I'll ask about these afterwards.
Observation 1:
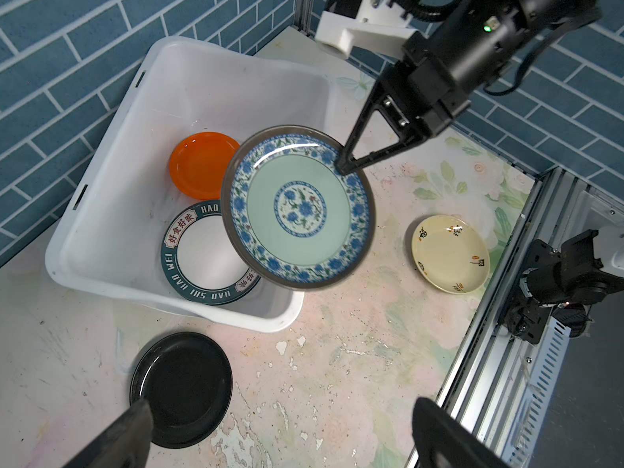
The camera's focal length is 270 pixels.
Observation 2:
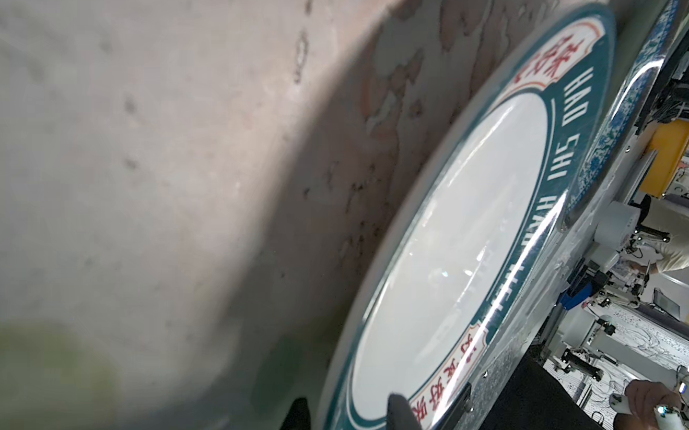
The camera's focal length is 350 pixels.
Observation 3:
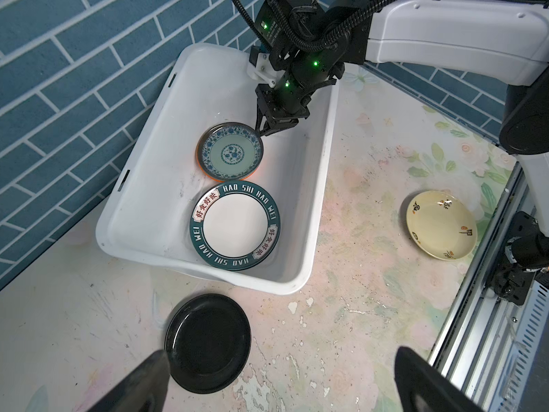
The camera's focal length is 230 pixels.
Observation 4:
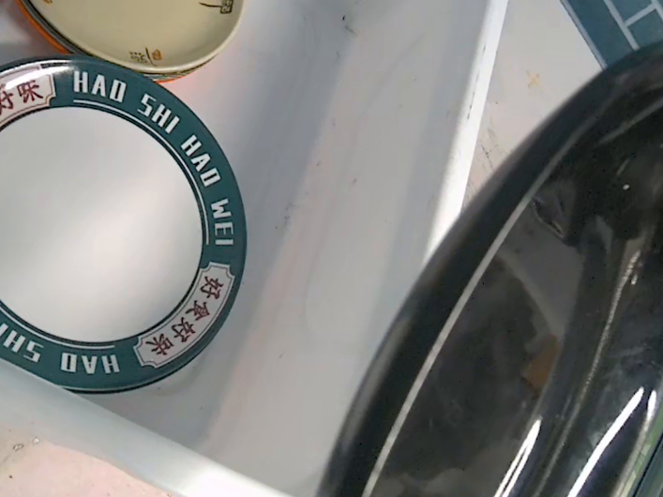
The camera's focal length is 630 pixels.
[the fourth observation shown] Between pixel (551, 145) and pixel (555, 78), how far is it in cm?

64.4 cm

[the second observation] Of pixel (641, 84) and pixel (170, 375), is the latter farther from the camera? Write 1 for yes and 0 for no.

0

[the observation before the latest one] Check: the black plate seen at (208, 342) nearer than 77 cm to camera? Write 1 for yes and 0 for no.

1

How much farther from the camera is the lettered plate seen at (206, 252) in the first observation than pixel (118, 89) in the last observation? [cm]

8.0 cm

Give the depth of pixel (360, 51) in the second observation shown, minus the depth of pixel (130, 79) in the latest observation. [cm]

-30.5 cm

